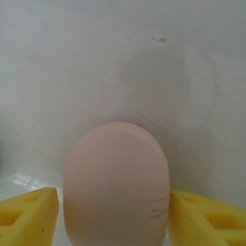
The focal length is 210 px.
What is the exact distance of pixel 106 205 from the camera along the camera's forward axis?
7.3 cm

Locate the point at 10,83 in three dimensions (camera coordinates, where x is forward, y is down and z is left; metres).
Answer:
(0.094, -0.019, 0.054)

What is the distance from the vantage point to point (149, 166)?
73 mm

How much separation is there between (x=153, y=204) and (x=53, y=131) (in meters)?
0.056

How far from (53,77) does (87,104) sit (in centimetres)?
2.0

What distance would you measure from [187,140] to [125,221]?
4.3 cm

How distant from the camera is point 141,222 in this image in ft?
0.240

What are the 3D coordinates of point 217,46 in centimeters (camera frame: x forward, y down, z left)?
(8.2, -3.0, -3.7)

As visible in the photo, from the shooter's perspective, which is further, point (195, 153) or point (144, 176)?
point (195, 153)

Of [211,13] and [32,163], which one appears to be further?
[32,163]

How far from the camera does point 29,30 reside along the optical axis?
0.289 feet

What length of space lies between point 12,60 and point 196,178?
101 mm

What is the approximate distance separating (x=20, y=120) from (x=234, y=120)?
0.318 feet

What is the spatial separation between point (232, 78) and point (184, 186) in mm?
51

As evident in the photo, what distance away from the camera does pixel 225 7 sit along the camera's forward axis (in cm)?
7.9

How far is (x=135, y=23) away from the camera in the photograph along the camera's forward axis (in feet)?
0.274

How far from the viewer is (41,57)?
0.090 m

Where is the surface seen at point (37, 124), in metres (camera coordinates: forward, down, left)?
(0.098, 0.001, 0.042)

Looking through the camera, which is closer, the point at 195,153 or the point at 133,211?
the point at 133,211

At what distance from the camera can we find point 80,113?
0.309 ft

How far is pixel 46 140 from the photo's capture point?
0.099 m
